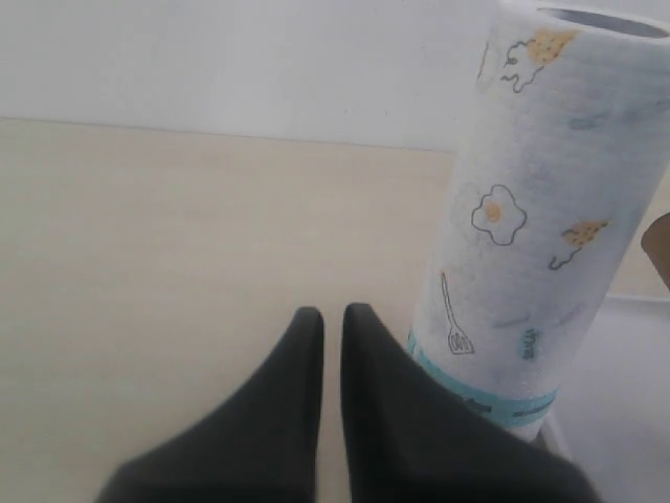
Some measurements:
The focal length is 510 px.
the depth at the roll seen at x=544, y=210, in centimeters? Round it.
20 centimeters.
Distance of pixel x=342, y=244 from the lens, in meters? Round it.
0.47 meters.
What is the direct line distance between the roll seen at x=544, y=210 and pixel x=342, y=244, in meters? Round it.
0.29 meters.
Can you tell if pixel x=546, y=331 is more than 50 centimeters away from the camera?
No.
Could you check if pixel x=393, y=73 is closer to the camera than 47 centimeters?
No.
